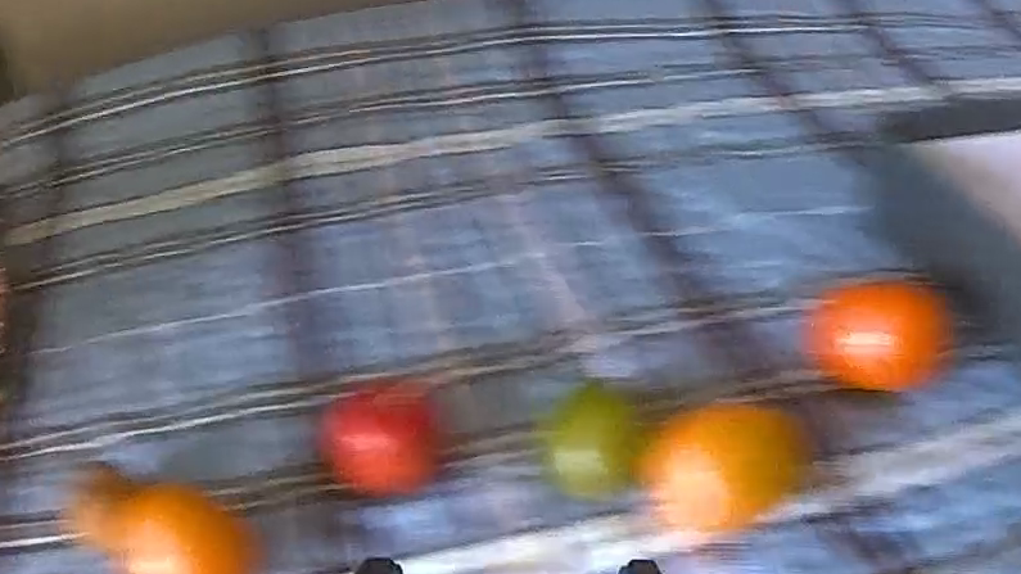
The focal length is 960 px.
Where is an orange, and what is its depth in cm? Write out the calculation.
Pixel: (881, 333)
Edge pixels: (879, 280), (879, 391)
Apparent size = 391 - 280 = 111 px
True size: about 3.2 cm
Depth = focal length * true size / apparent size = 960 * 3.2 / 111 = 27.7 cm
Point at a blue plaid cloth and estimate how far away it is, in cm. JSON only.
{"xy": [502, 199], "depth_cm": 36.7}
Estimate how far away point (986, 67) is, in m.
0.458
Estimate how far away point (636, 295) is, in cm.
31.5
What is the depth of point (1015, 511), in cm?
23.4
